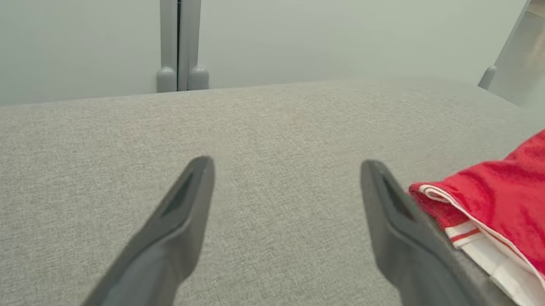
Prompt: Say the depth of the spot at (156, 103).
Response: About 0.391m from the camera.

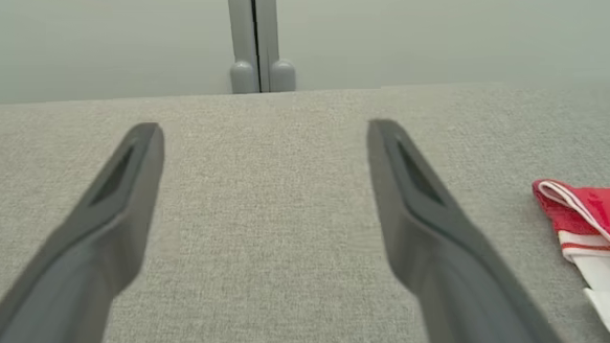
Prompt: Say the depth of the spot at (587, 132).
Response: About 0.428m from the camera.

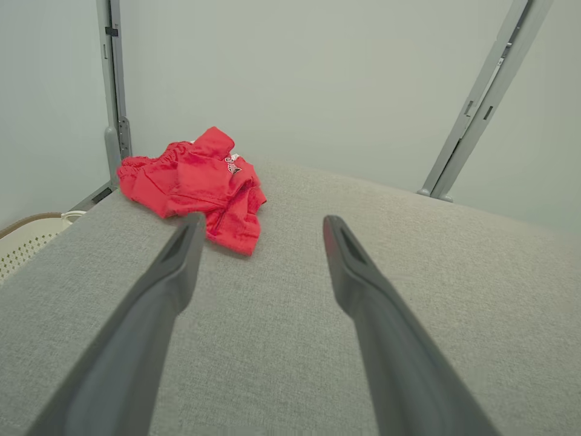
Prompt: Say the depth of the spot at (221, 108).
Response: About 0.852m from the camera.

